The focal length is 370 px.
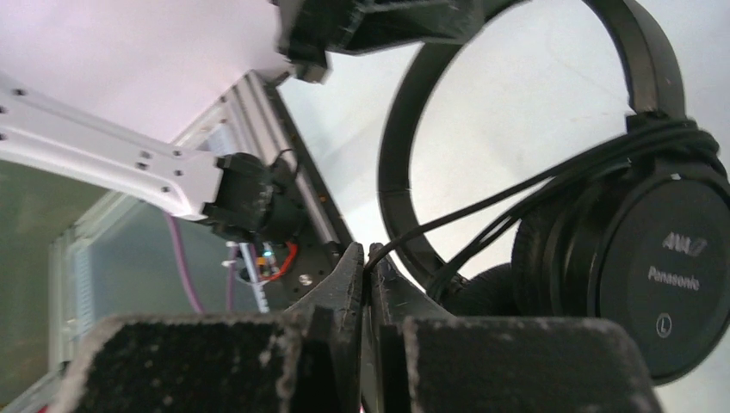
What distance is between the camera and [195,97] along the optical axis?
641 millimetres

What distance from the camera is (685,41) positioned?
13.64 inches

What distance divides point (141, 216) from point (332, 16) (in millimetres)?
685

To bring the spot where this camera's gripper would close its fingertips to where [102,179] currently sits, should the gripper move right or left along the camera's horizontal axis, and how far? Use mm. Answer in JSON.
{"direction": "left", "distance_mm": 220}

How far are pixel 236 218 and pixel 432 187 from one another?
214 millimetres

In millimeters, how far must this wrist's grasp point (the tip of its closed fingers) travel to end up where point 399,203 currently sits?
72

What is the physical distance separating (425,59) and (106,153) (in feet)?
0.888

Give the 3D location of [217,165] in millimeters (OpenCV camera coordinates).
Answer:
(-149, -41, 365)

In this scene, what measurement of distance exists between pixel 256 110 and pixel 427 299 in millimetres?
580

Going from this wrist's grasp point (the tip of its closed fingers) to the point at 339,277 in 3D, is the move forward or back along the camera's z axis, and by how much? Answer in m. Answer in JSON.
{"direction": "back", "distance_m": 0.046}

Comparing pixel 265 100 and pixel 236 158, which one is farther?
pixel 265 100

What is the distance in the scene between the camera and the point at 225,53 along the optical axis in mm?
600

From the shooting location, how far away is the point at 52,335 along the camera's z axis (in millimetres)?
663

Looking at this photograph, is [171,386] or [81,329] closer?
[171,386]

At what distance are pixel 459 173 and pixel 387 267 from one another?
1.046ft

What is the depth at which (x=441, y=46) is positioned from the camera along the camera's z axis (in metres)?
0.183

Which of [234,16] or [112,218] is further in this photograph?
[112,218]

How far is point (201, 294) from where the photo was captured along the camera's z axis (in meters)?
0.535

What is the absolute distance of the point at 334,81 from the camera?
0.542 metres

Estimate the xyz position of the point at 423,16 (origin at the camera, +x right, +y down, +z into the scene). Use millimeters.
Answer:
(23, -78, 152)

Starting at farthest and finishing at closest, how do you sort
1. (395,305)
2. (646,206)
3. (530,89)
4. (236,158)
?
(530,89) > (236,158) > (646,206) > (395,305)

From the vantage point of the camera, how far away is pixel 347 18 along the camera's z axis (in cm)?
12.2

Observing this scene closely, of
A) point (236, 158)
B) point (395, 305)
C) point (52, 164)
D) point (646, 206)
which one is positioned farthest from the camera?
point (236, 158)

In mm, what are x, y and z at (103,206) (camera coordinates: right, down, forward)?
(-522, 0, 724)

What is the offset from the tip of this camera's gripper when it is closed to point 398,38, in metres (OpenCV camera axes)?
(0.013, -0.089, 0.006)

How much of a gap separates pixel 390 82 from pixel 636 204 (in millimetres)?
409

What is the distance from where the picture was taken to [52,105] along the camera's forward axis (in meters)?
0.279
